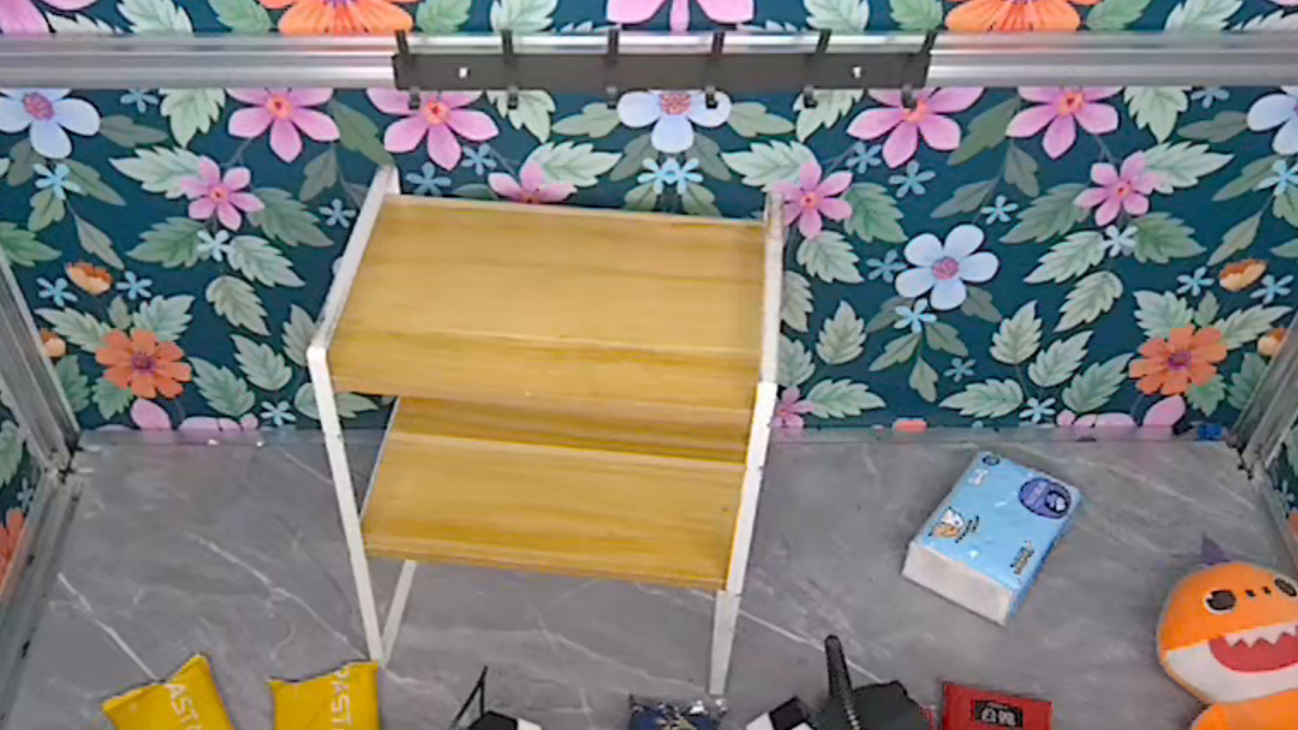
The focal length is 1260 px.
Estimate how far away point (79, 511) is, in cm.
120.2
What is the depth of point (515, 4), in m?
0.93
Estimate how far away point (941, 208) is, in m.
1.08
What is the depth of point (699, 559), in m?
0.92
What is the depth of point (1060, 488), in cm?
110.8
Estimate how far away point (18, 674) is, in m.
1.09
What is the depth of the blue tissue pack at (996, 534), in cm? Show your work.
Real size ≈ 10.8 cm
Opposite edges: (937, 504), (1054, 563)
Apparent size = √((1054 - 937)² + (563 - 504)²) = 131 px
Distance from the camera = focal length × real size / apparent size = 1260 × 10.8 / 131 = 103.9 cm
